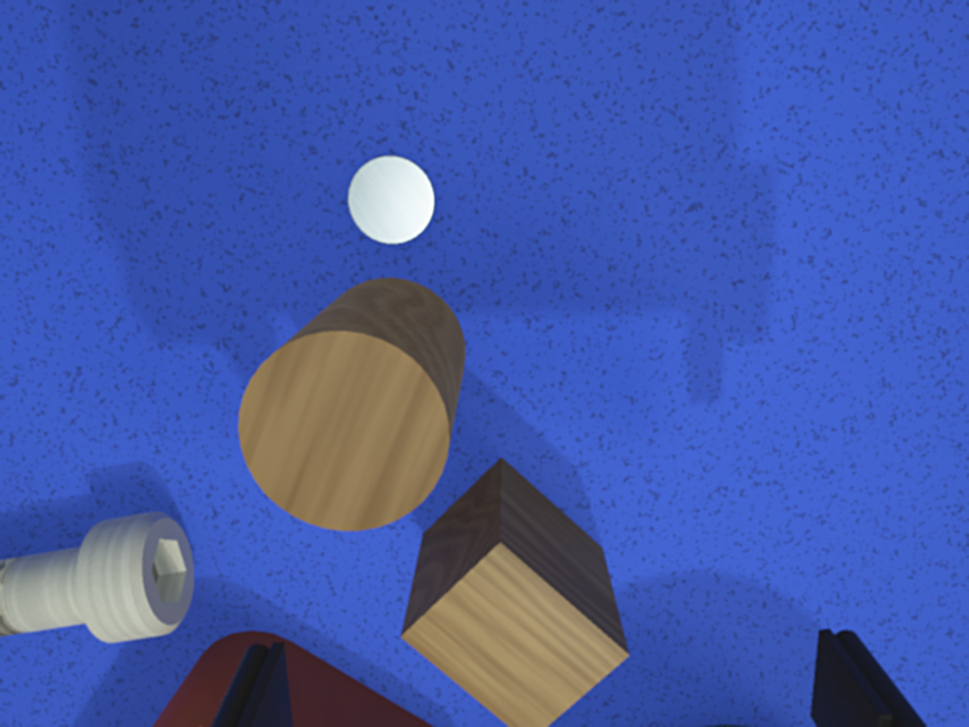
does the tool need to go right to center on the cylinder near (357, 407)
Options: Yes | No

No

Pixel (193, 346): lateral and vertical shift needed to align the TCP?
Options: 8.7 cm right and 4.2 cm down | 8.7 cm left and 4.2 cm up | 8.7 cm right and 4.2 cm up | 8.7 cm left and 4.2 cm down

8.7 cm left and 4.2 cm up

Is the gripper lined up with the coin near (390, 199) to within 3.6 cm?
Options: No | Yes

No

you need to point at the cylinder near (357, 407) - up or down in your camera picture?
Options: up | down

up

